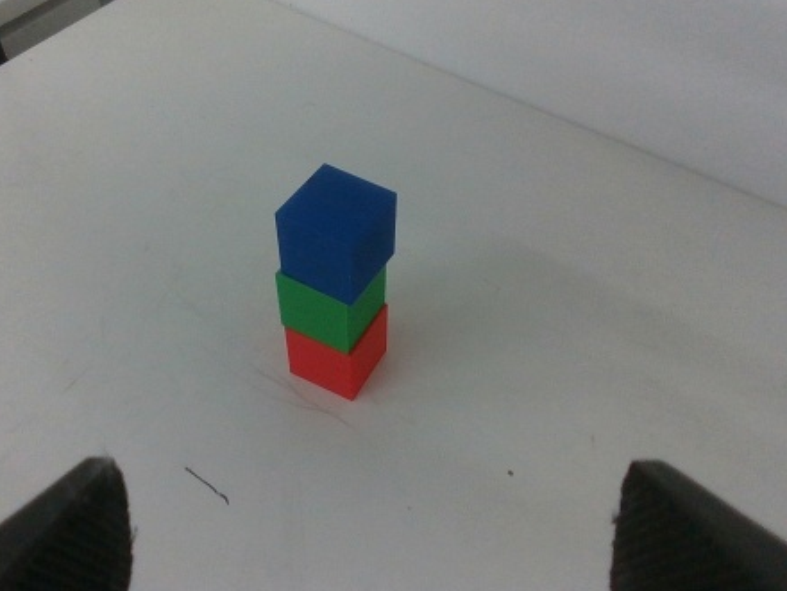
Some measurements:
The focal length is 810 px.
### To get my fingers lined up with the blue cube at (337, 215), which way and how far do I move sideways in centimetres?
0.3 cm left.

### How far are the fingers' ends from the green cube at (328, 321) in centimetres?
37.2 cm.

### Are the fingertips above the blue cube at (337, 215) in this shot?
No.

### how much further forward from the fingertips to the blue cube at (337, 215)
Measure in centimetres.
34.0 cm.

